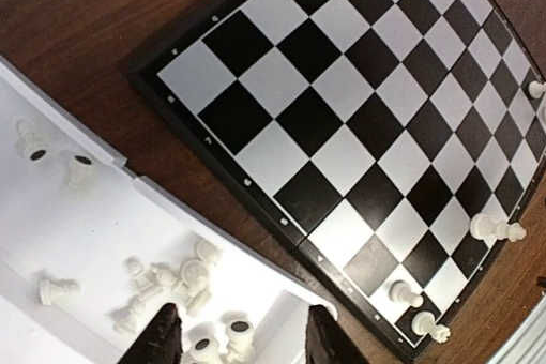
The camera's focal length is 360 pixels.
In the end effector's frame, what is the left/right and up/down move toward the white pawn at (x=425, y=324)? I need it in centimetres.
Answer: 12.5 cm to the right / 11.5 cm down
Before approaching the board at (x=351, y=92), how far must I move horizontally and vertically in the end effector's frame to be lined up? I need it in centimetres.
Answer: 6.7 cm to the right / 2.1 cm up
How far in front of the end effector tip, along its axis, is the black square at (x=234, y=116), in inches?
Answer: 5.0 in
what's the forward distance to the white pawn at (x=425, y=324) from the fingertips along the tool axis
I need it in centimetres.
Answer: 6.9 cm
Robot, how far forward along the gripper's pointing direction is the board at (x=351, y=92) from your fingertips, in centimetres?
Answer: 14.7 cm
